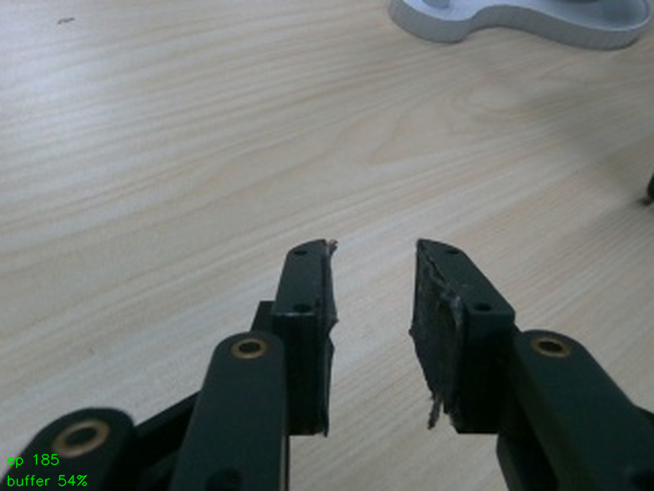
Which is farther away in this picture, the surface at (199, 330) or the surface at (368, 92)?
the surface at (368, 92)
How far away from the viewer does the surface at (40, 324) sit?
5.8 inches
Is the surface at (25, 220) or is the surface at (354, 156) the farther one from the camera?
the surface at (354, 156)
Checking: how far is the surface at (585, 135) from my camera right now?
10.4 inches
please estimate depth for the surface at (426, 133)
9.4 inches
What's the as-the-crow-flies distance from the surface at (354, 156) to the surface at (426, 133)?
1.9 inches
